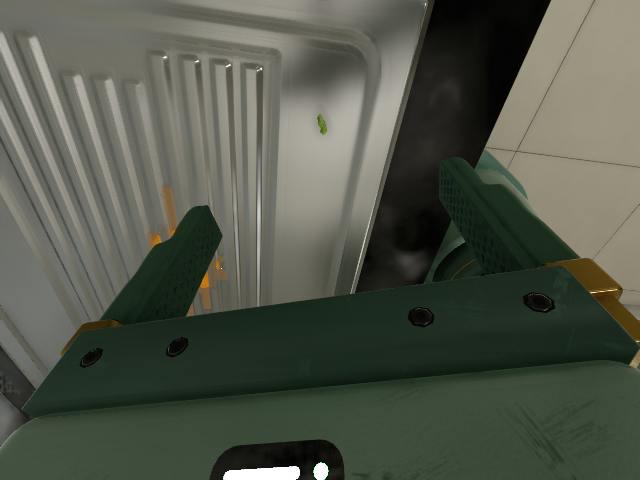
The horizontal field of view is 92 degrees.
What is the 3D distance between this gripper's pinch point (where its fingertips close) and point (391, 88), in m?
0.14

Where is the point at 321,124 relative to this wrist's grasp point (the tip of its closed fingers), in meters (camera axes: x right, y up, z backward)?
(0.000, 0.075, -0.100)

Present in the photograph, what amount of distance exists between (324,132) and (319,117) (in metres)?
0.01

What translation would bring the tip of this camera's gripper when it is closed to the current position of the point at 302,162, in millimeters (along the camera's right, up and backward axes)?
(-16, 50, -123)

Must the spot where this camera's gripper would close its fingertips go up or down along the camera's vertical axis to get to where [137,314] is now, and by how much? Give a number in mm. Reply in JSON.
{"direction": "down", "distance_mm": 42}

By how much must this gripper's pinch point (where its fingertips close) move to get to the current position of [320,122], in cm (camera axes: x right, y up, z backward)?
(0.0, 7.6, -9.9)

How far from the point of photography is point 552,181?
119.5 centimetres

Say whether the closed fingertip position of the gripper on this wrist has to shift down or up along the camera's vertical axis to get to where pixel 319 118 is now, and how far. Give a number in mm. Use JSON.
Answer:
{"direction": "up", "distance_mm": 79}

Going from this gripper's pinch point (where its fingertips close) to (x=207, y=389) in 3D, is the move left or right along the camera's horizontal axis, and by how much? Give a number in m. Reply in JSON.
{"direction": "left", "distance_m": 0.021}

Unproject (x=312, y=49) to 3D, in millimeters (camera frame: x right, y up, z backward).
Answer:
(-5, 137, -223)

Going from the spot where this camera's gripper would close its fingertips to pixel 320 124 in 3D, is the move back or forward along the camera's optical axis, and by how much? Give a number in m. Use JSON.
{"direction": "forward", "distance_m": 0.100}

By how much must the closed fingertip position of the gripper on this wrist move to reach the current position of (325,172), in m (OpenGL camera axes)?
(0.004, 0.042, -0.128)

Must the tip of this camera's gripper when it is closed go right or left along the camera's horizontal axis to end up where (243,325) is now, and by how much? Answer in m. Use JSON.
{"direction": "left", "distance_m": 0.017}

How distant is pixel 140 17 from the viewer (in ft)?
0.70

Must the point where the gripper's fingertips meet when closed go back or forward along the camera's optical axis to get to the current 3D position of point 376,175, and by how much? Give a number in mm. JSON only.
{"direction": "forward", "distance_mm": 125}

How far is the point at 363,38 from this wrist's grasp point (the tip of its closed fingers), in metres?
0.14

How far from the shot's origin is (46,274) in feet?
1.17

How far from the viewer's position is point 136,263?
1.152ft
